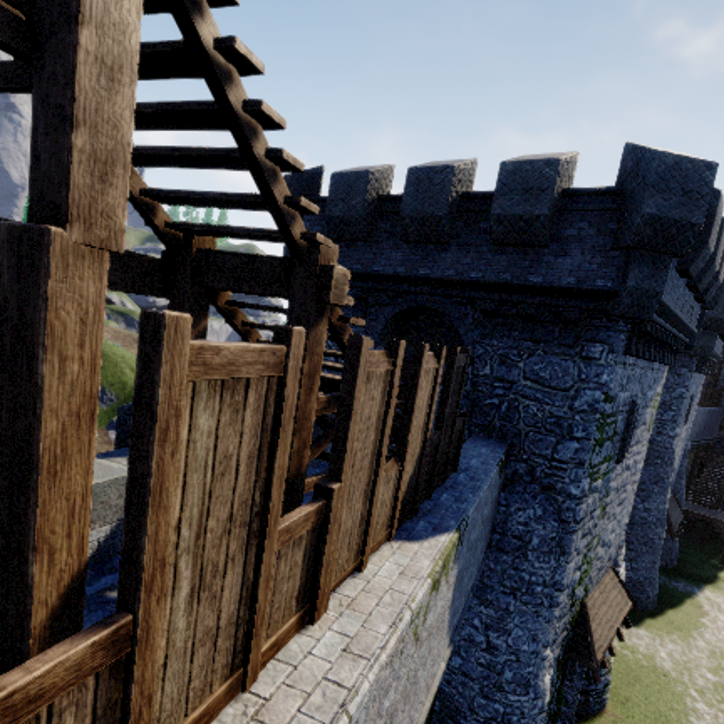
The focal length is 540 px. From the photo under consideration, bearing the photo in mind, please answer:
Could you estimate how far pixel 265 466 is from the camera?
293 cm

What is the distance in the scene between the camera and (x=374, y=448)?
4750 millimetres

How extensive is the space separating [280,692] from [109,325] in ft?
209

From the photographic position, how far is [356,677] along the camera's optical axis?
11.0 feet

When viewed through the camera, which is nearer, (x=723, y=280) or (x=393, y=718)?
(x=393, y=718)

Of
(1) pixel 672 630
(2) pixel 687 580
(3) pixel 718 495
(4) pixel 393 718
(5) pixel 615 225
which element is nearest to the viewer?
(4) pixel 393 718

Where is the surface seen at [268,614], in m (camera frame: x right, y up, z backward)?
(-0.60, -1.64, -3.27)

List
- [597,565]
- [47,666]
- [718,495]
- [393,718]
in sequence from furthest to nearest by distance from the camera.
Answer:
[718,495] > [597,565] > [393,718] > [47,666]

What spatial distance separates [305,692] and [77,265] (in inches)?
109

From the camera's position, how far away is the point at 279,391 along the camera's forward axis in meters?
2.92

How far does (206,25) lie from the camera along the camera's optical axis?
3.18m

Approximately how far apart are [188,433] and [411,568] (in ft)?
12.0

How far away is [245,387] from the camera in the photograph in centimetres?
262

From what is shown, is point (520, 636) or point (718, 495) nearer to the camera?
point (520, 636)

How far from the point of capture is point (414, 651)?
4979 mm

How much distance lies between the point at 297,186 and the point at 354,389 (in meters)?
14.6

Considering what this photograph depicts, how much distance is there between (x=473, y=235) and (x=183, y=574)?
13.0 metres

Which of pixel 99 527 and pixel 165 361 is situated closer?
pixel 165 361

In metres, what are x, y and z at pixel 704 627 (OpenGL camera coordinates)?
(18.14, -14.20, -28.22)

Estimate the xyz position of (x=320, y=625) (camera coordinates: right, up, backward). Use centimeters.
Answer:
(-32, -203, -390)

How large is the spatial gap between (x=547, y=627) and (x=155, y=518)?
535 inches

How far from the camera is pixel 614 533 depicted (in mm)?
18412

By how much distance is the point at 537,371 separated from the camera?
44.3ft
